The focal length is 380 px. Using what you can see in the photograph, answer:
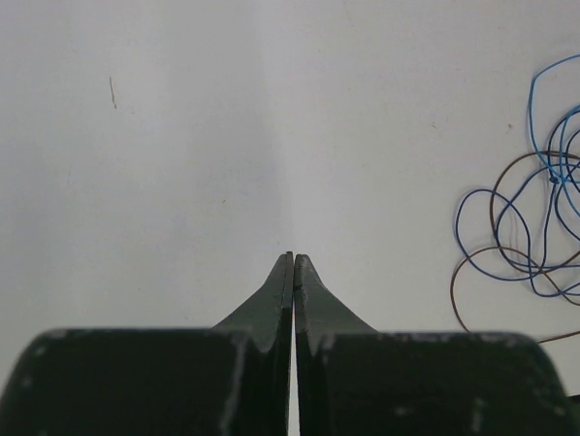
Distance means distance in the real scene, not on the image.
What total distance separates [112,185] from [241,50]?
0.152 metres

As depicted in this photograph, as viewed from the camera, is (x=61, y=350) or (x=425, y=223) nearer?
(x=61, y=350)

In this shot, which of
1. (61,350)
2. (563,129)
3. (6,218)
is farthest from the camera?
(563,129)

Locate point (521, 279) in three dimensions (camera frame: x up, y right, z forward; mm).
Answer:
(-53, 202, 324)

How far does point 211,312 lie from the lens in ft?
1.021

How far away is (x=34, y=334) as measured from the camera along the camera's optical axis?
30.2 cm

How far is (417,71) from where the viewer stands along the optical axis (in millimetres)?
320

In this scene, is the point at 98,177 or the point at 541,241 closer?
the point at 98,177

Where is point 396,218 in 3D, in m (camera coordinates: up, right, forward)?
(0.000, 0.090, 0.320)

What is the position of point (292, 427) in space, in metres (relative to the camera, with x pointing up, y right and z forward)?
(-0.041, 0.000, 0.074)

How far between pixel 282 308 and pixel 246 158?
0.233 m

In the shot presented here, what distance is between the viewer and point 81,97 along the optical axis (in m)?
0.301

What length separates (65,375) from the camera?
0.106 feet

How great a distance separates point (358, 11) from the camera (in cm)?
31.6

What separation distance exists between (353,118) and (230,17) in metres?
0.130

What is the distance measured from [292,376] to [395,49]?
0.318 m

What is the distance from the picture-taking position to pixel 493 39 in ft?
1.064

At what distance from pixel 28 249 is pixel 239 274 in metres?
0.166

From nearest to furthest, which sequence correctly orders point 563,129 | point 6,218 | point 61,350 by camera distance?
point 61,350
point 6,218
point 563,129

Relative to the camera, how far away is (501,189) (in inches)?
12.86

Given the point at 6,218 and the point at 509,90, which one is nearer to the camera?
the point at 6,218

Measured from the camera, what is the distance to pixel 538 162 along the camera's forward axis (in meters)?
0.329

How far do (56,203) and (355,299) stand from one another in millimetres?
254
